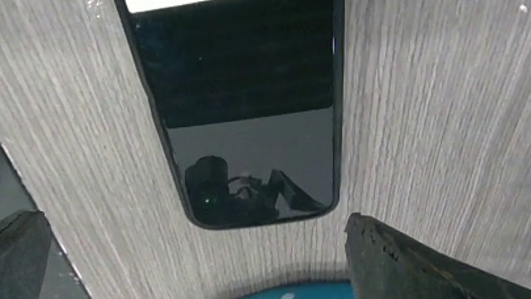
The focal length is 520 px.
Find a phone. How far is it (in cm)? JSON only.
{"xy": [230, 4], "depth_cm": 17.2}
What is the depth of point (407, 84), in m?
0.212
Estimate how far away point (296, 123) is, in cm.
21.2
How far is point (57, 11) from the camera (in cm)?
18.6
